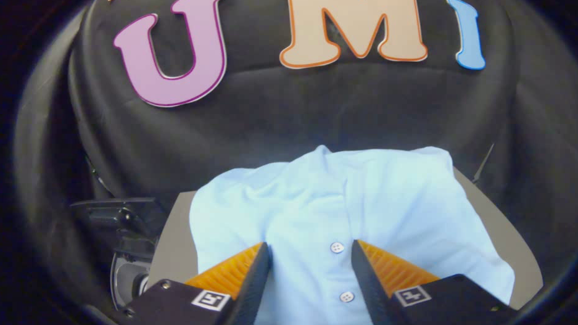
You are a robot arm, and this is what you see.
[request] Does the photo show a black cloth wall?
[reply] yes
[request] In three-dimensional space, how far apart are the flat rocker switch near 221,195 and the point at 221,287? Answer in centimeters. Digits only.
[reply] flat rocker switch not found
